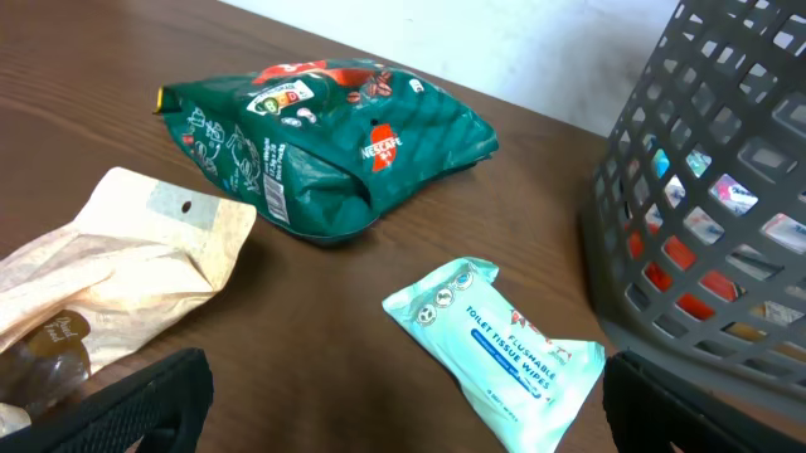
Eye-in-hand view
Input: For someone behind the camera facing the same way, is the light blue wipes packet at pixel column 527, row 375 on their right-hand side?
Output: Yes
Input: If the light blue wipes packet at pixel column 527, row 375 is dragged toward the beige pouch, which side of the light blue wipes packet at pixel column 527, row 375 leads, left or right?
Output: Left
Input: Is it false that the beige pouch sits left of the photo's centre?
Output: No
